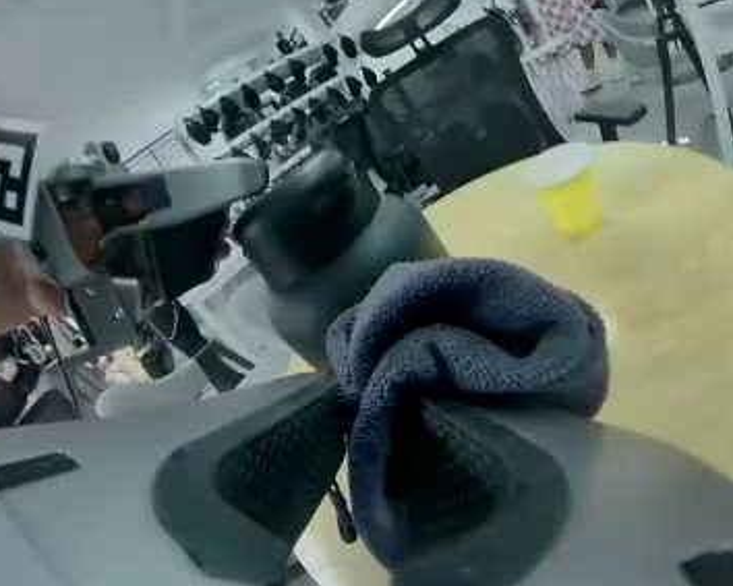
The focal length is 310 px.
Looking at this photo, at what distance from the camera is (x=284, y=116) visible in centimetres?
251.4

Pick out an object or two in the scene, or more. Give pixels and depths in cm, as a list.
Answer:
- small yellow cup [566,195]: 25.6 cm
- cloth [487,328]: 8.9 cm
- kettle [319,249]: 15.7 cm

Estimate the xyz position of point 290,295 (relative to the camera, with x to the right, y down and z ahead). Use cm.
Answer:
(-4.0, 0.2, 16.7)

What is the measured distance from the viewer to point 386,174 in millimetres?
1939

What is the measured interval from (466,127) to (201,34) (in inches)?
130.16

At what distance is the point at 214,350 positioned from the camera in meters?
1.210

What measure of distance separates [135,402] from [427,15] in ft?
5.165

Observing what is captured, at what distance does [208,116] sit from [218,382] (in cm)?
213.7

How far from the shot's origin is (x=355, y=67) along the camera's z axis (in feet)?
9.118

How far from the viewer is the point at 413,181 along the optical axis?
2.013m

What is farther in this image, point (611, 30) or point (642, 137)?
point (642, 137)

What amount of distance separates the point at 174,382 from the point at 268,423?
1.256 meters

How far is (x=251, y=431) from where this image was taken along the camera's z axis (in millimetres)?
83

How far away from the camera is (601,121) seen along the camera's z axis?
23.06 inches

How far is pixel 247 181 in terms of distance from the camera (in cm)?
16.9

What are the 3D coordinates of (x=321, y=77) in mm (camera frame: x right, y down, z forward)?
(-485, -2219, 2727)

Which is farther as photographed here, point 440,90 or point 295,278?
point 440,90

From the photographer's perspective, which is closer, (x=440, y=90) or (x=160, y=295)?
(x=160, y=295)
